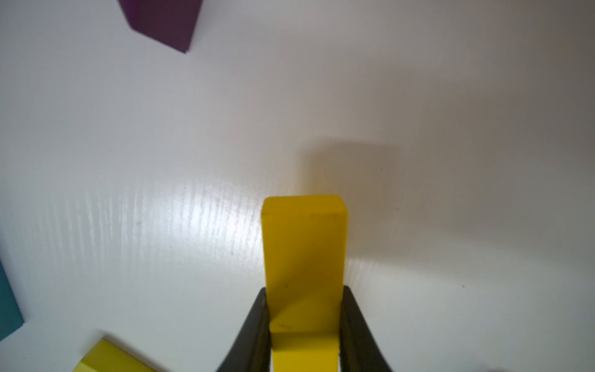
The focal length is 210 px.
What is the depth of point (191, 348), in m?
0.129
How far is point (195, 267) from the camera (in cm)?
11.4
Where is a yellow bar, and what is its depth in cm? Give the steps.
Pixel: (300, 257)
Endpoints: (266, 283), (342, 283)
Apparent span = 342 - 266 = 76 px
Actual span ≈ 2.8 cm
Depth = focal length · actual span / apparent span = 210 · 2.8 / 76 = 7.7 cm
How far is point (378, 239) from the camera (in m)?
0.110
